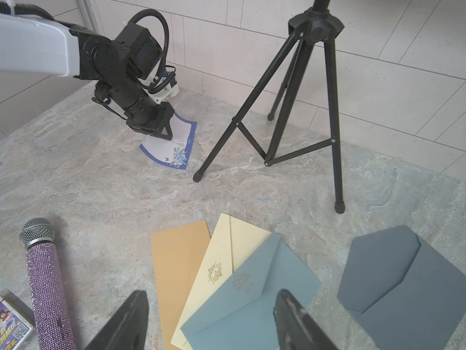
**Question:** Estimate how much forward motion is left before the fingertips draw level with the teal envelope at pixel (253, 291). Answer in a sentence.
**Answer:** In the gripper's forward direction, the gap from the tips to the teal envelope at pixel (253, 291) measures 174 mm.

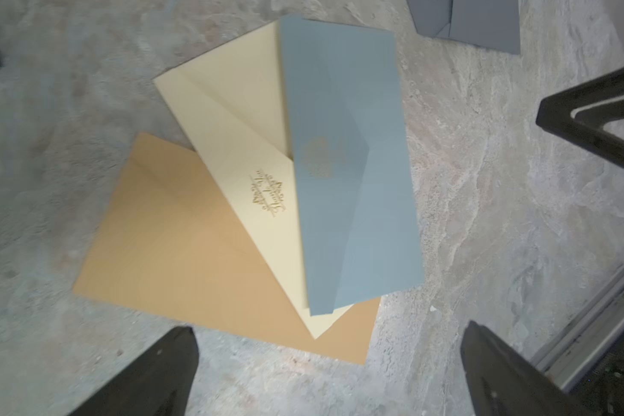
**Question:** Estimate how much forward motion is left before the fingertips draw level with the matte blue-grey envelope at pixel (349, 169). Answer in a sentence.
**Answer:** In the gripper's forward direction, the gap from the tips to the matte blue-grey envelope at pixel (349, 169) measures 154 mm.

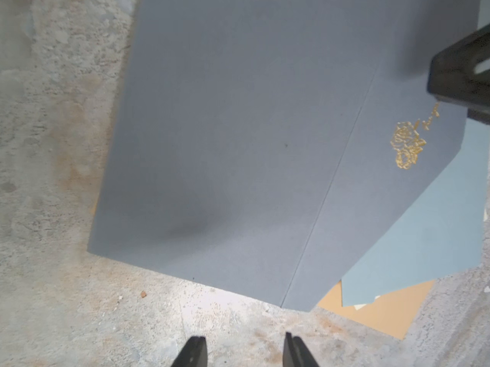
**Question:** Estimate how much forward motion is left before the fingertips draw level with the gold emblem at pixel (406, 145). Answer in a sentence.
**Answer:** In the gripper's forward direction, the gap from the tips to the gold emblem at pixel (406, 145) measures 77 mm.

